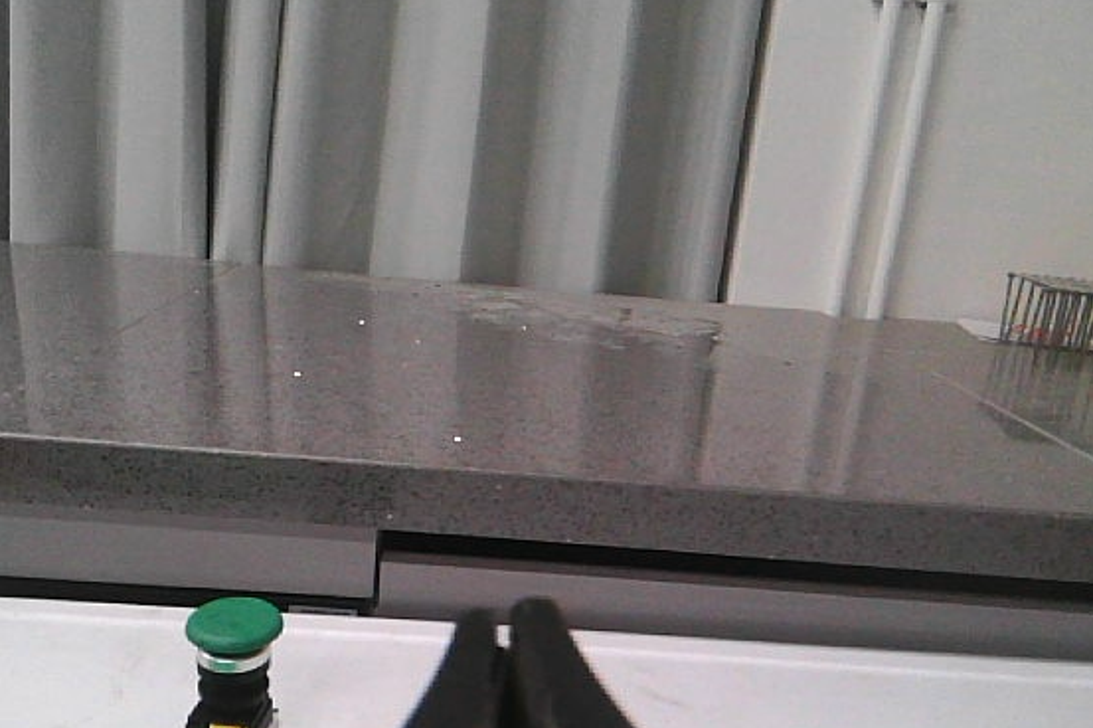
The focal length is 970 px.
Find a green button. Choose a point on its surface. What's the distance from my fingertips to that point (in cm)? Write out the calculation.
Where the fingertips would meet: pixel (522, 679), depth ≈ 11.7 cm
Green button: pixel (234, 624), depth ≈ 39.8 cm
Ahead = object depth − fingertip depth = 39.8 − 11.7 = 28.1 cm
Right of the fingertips ≈ -11.0 cm
Down from the fingertips ≈ 5.4 cm
Distance = √(ahead² + right² + down²) = √(28.1² + (-11.0)² + 5.4²) = 30.7 cm
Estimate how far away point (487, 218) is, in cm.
114.3
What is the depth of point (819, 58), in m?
1.084
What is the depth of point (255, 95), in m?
1.065
